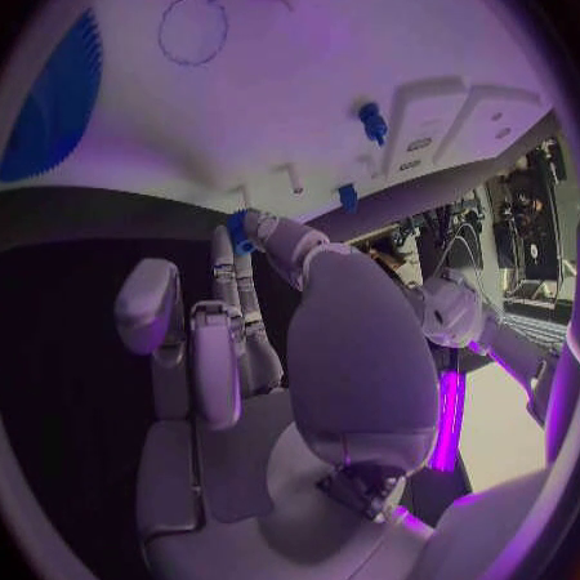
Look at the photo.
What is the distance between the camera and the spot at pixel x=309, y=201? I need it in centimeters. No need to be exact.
21
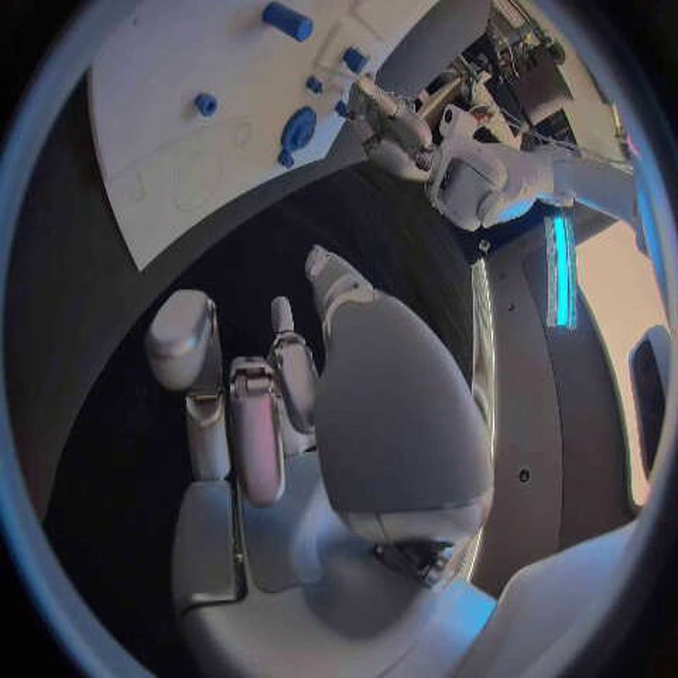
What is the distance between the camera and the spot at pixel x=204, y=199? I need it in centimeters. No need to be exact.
17
